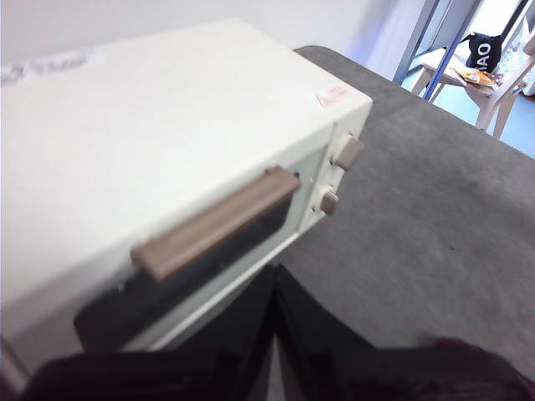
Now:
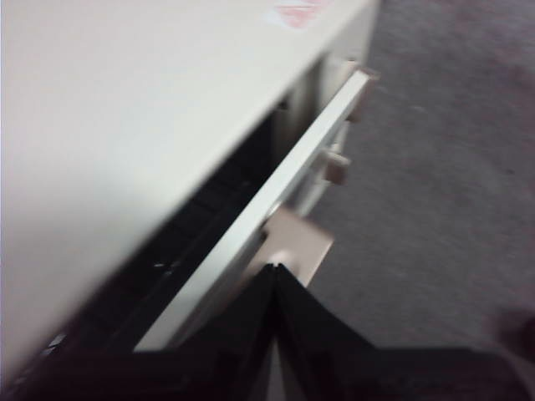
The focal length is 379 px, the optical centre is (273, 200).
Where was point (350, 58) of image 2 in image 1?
[350, 133]
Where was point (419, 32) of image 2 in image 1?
[408, 141]
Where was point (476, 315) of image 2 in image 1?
[406, 332]
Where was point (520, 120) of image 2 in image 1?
[467, 216]
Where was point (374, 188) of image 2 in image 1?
[353, 233]
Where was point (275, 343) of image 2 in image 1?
on the gripper
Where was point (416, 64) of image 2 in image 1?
[401, 162]
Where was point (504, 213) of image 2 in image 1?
[441, 272]
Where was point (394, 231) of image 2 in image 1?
[360, 265]
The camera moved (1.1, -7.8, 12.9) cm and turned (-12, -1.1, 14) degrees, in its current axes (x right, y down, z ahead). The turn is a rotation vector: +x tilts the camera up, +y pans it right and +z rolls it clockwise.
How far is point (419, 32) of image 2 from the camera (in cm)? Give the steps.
Match in image 1: (408, 141)
Lens distortion: small
With the camera's turn undone = (408, 141) rotated by (12, 1.1, -14) degrees = (396, 21)
Shift in x = 396 - 419 = -23 px
Pixels from centre = 396 - 273 = 123 px
Depth = (focal length * move right - pixels from centre * move ahead) / shift = (379 * 1.1 - 123 * 12.9) / (-23) = (416.9 - 1586.7) / (-23) = -1169.8 / (-23) = 50.9 cm
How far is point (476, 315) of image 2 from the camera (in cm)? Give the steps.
Match in image 1: (406, 332)
Lens distortion: small
With the camera's turn undone = (406, 332) rotated by (12, 1.1, -14) degrees = (426, 214)
Shift in y = 214 - 315 = -101 px
Pixels from centre = 214 - 200 = 14 px
Depth = (focal length * move down - pixels from centre * move ahead) / shift = (379 * (-7.8) - 14 * 12.9) / (-101) = (-2956.2 - 180.6) / (-101) = -3136.8 / (-101) = 31.1 cm
